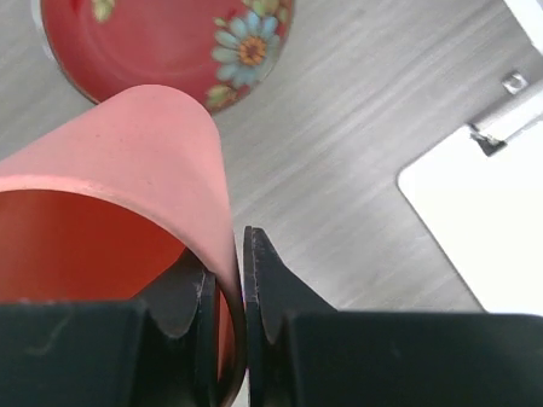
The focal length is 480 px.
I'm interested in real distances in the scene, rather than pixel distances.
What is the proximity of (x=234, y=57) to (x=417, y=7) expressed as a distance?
14.0cm

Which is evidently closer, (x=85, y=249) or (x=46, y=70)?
(x=85, y=249)

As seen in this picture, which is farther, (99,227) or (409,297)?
(409,297)

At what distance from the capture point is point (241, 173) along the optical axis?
0.339 m

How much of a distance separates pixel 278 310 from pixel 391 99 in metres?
0.286

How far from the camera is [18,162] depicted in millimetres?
101

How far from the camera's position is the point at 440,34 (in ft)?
1.095

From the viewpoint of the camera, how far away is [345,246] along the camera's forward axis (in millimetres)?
351

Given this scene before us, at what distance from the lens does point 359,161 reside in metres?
0.343

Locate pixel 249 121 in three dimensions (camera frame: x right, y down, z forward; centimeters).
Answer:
(-1.6, -5.8, 33.4)

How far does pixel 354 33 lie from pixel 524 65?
4.85 inches

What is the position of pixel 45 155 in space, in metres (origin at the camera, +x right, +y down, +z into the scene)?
(-0.052, -0.011, 0.105)

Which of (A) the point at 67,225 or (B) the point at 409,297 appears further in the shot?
(B) the point at 409,297

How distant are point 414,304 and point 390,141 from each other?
0.122 metres

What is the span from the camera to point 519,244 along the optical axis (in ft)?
1.167

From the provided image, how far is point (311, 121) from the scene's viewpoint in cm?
33.7

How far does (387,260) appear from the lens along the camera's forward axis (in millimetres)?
355

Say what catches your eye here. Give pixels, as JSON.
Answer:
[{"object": "pink cup", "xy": [96, 205]}]
